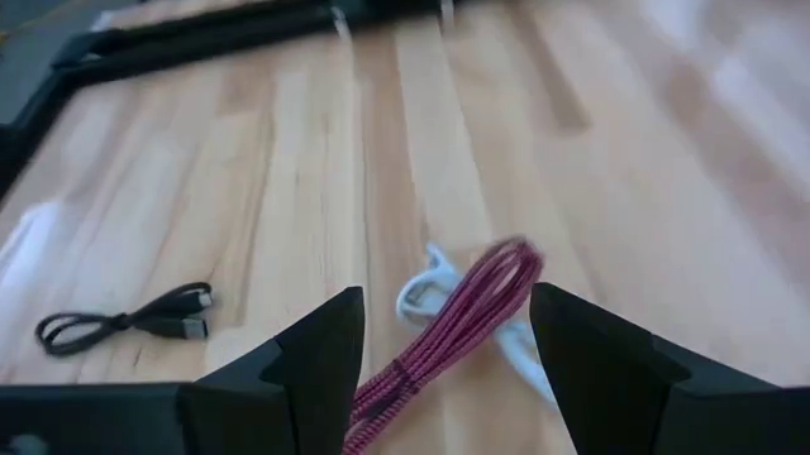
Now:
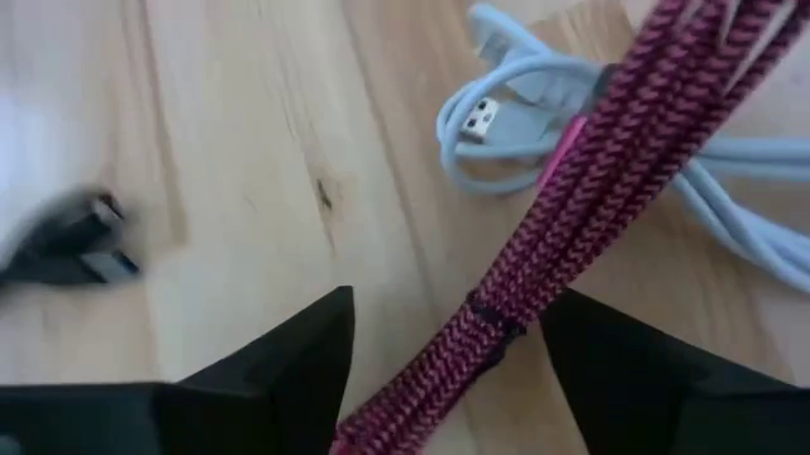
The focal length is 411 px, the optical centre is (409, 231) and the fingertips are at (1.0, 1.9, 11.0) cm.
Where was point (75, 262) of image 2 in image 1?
[177, 322]
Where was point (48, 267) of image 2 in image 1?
[160, 323]
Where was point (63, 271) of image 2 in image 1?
[167, 327]
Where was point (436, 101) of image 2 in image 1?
[401, 280]
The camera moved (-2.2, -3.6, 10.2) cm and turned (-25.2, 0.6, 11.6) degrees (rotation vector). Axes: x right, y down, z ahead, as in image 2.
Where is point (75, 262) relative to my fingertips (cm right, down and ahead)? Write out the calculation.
Same point in image 1: (177, 322)
Lens distortion: small
Corrected for the turn = (177, 322) rotated by (25.2, -0.6, -11.6) degrees = (181, 185)
Disparity in x = 181 - 75 = 106 px
Pixels from centre = 181 - 409 = -228 px
Depth = (focal length * move right - pixels from centre * move ahead) / disparity = (411 * (-2.2) - (-228) * 10.2) / 106 = (-904.2 - (-2325.6)) / 106 = 1421.4 / 106 = 13.4 cm
Right of the camera = (x - centre x) * depth / focal length = (75 - 409) * 13.4 / 411 = -10.9 cm
Down from the camera = (y - centre y) * depth / focal length = (262 - 231) * 13.4 / 411 = 1.0 cm
Offset = (right, down, depth) - fingertips = (-10.9, 1.0, 13.4) - (1.0, 1.9, 11.0) = (-11.9, -0.9, 2.4) cm
If I closed now, would that point be between the fingertips? no
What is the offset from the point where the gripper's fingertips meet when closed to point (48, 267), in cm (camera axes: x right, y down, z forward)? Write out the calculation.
Same point in image 1: (160, 323)
Lens distortion: small
Corrected for the turn = (160, 323) rotated by (25.2, -0.6, -11.6) degrees = (166, 189)
Disparity in x = 166 - 48 = 118 px
Pixels from centre = 166 - 409 = -243 px
Depth = (focal length * move right - pixels from centre * move ahead) / disparity = (411 * (-2.2) - (-243) * 10.2) / 118 = (-904.2 - (-2478.6)) / 118 = 1574.4 / 118 = 13.3 cm
Right of the camera = (x - centre x) * depth / focal length = (48 - 409) * 13.3 / 411 = -11.7 cm
Down from the camera = (y - centre y) * depth / focal length = (267 - 231) * 13.3 / 411 = 1.2 cm
Offset = (right, down, depth) - fingertips = (-11.7, 1.2, 13.3) - (1.0, 1.9, 11.0) = (-12.7, -0.7, 2.3) cm
If I closed now, would that point be between the fingertips? no
